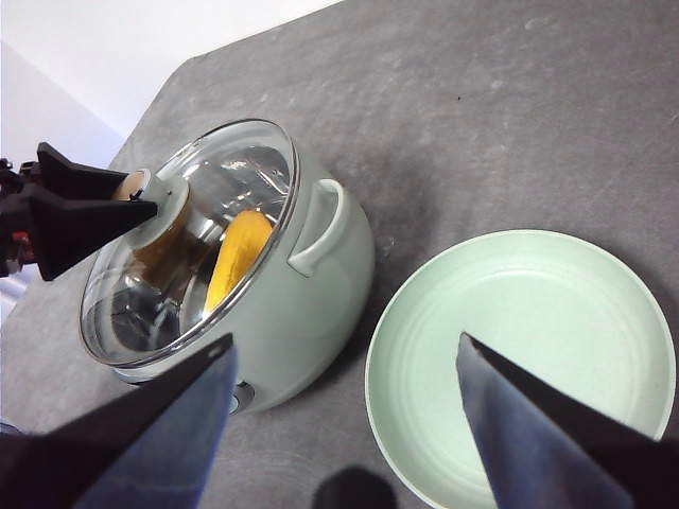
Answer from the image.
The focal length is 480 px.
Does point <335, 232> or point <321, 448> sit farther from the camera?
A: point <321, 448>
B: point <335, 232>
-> A
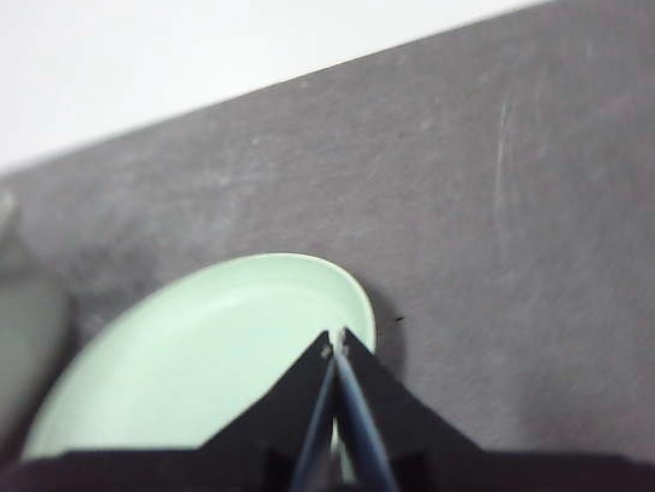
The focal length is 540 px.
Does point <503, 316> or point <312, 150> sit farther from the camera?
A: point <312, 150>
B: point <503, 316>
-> A
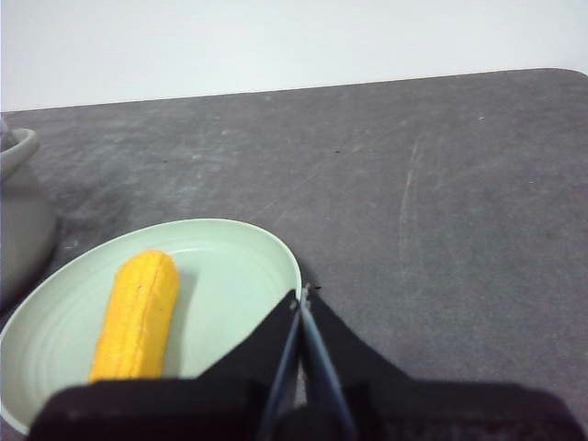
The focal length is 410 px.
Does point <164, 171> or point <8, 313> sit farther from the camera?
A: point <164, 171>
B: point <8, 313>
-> A
